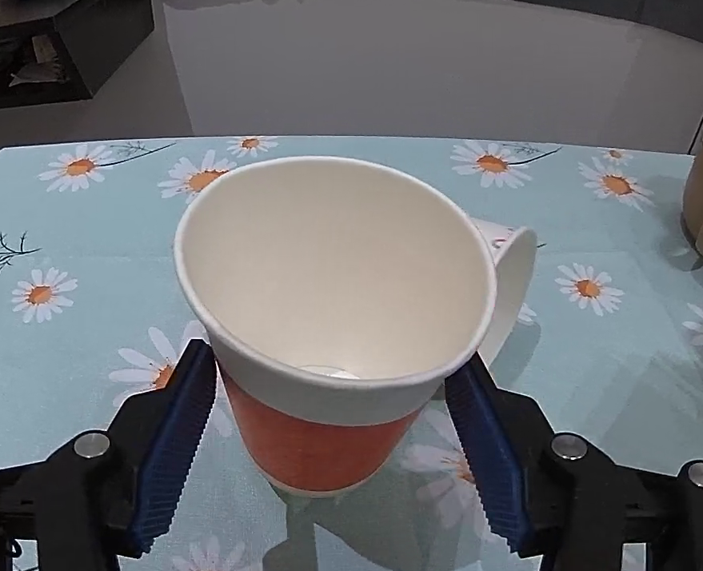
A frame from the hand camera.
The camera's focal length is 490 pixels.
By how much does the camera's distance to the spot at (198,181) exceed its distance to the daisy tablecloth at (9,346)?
about 102 mm

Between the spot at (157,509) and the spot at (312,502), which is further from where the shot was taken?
the spot at (312,502)

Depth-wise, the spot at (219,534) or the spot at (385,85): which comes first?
the spot at (219,534)

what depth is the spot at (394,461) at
about 186 mm

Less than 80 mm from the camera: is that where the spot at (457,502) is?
no

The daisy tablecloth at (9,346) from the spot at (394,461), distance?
about 190 mm

